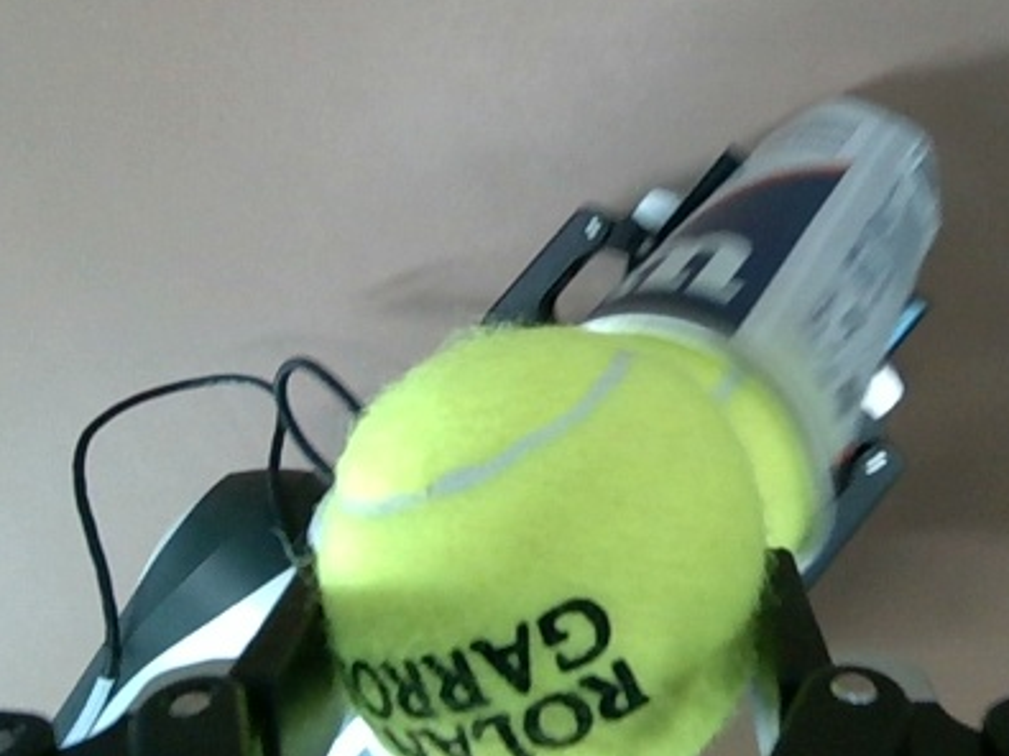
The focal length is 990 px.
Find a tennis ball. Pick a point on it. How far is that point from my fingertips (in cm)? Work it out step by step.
Where the fingertips would meet: at (549, 591), depth ~ 16.4 cm
Tennis ball: at (542, 535), depth ~ 12.3 cm
Ahead = object depth - fingertip depth = 12.3 - 16.4 = -4.1 cm
Right of the fingertips ~ 0.2 cm
Down from the fingertips ~ -2.2 cm
Total distance = sqrt(ahead**2 + right**2 + down**2) = sqrt((-4.1)**2 + 0.2**2 + (-2.2)**2) = 4.7 cm
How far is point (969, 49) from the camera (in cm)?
36.1
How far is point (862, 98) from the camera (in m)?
0.383
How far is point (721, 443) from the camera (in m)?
0.140
